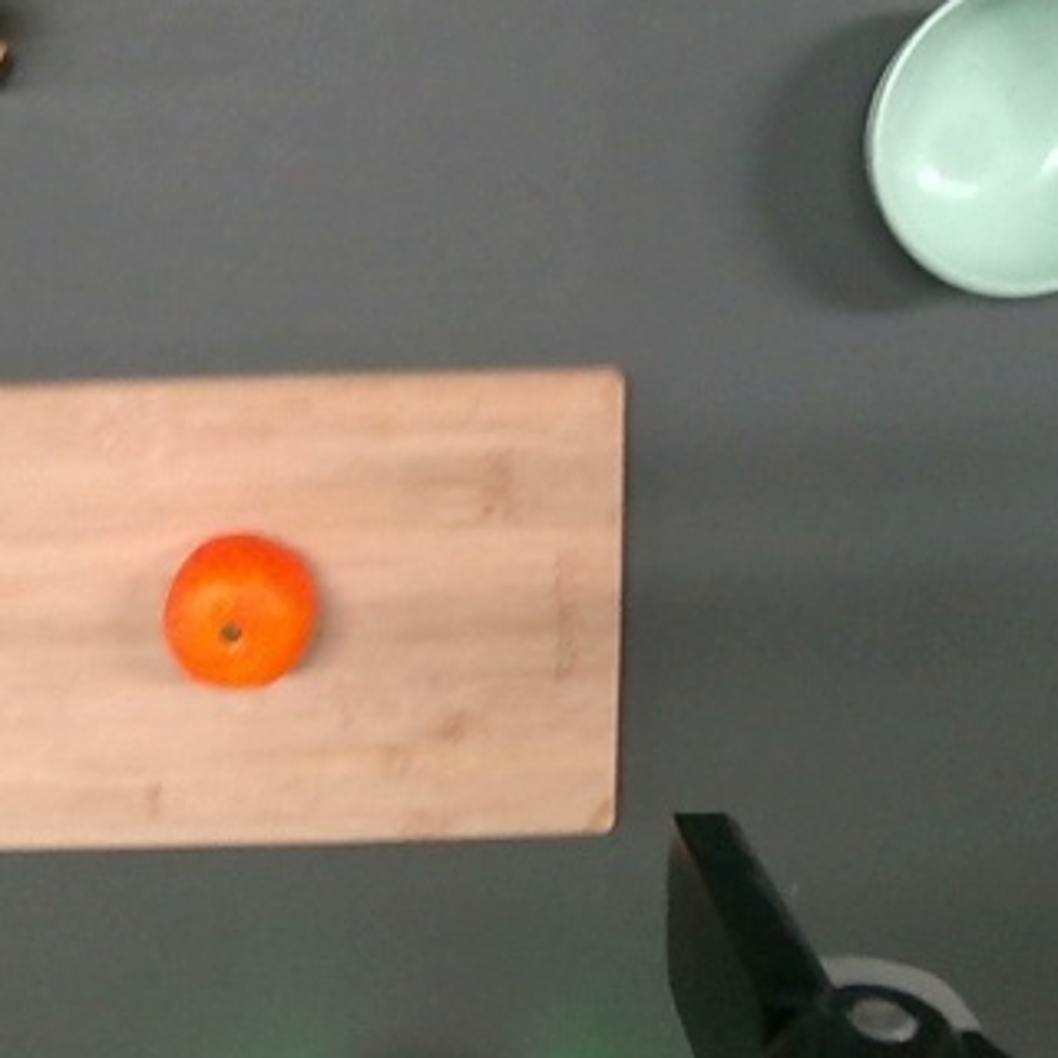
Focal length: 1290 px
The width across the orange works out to 68 millimetres.
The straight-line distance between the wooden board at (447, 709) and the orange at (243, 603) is 132 millimetres.
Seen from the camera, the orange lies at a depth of 567 millimetres.
